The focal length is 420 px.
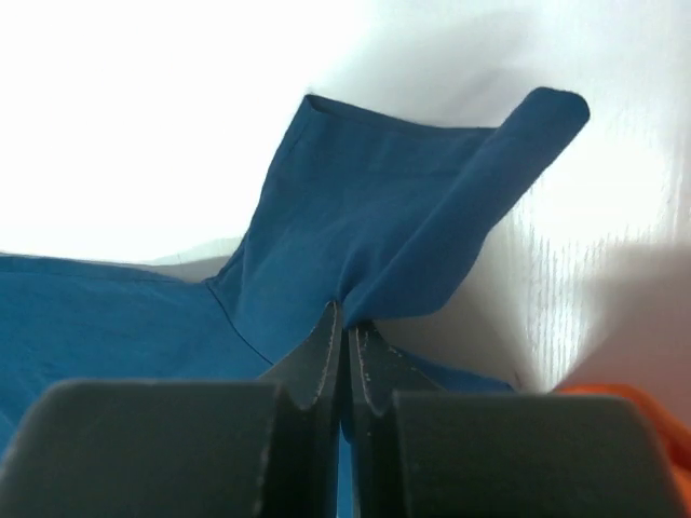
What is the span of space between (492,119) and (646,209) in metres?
0.083

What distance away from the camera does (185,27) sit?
240mm

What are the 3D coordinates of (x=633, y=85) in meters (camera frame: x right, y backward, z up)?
(0.126, -0.183, 0.079)

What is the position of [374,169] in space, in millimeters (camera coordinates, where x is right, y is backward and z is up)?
(14, -216, 49)

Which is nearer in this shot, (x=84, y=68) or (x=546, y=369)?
(x=546, y=369)

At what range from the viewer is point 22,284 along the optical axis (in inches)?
13.08

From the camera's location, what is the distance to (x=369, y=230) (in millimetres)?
200

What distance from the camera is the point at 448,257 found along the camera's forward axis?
0.163 metres

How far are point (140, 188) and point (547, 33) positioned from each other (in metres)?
0.257

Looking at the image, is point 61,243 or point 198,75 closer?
point 198,75

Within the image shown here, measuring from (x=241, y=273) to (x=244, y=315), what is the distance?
0.027 m

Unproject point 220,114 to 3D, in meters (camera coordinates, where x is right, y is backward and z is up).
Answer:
(-0.075, -0.251, 0.090)

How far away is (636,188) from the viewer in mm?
194

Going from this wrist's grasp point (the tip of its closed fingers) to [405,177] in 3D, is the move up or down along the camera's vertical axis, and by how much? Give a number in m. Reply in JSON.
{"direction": "up", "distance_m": 0.060}

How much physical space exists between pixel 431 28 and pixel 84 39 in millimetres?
218

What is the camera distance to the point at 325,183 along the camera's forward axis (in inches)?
8.94

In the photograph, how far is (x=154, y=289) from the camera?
0.989 feet

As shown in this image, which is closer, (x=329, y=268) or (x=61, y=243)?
(x=329, y=268)

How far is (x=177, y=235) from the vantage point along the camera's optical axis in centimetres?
28.9

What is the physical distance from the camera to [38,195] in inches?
12.57

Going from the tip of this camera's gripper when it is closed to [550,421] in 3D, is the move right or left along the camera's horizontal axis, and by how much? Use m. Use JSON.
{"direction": "right", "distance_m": 0.017}

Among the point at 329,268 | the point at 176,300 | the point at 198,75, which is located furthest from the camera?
the point at 176,300

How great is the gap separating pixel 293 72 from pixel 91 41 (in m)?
0.141

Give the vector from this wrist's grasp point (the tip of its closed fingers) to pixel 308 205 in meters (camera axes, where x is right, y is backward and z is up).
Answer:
(-0.020, -0.083, 0.050)

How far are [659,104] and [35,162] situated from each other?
1.278 ft

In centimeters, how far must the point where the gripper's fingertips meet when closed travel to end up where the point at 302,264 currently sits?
8.4

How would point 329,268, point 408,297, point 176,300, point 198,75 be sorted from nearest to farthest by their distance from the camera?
point 408,297
point 329,268
point 198,75
point 176,300
